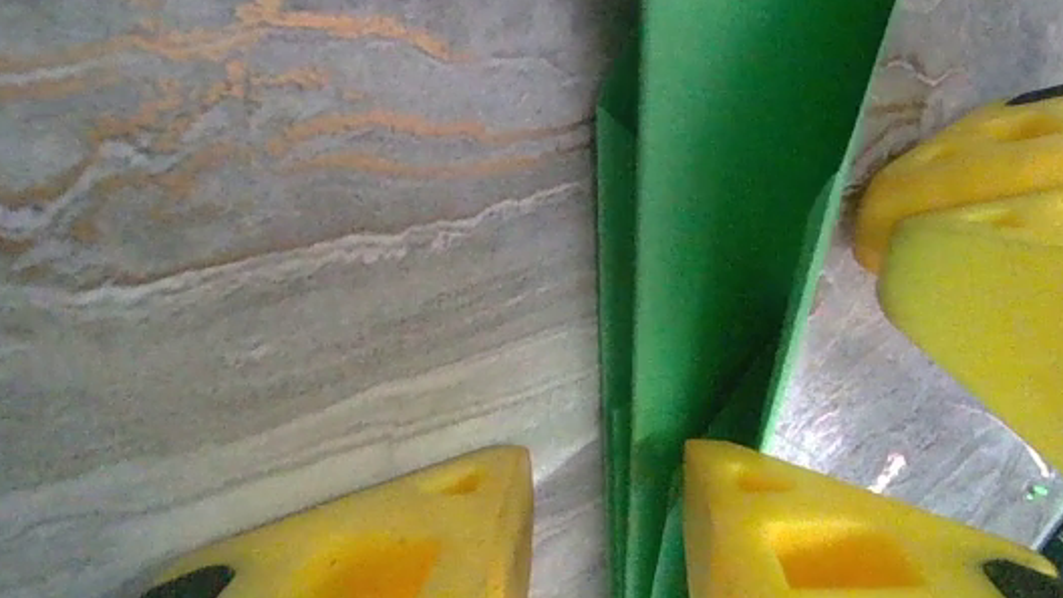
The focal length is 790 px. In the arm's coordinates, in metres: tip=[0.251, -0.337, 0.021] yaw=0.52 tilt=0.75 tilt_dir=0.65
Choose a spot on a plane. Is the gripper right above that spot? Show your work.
Plane: at (784, 7)
Going straight down, the gripper lands at: (564, 456)
Error right in the picture ≈ 0.033 m
Error up in the picture ≈ 0.052 m
Picture right, in the arm's axes = (cos(yaw), sin(yaw)) = (cos(0.52), sin(0.52)) = (0.868, 0.497)
Picture up, in the arm's axes = (-sin(yaw), cos(yaw)) = (-0.497, 0.868)
Move = error right × picture right + error up × picture up = 0.033 × (0.868, 0.497) + 0.052 × (-0.497, 0.868) = (0.003, 0.062) m
Target = tip + move = (0.251, -0.337) + (0.003, 0.062) = (0.254, -0.275) m
Length of the move = √(0.003² + 0.062²) = 0.062 m
Lined up (within 0.02 m)? 0.062 ≥ 0.02, so no
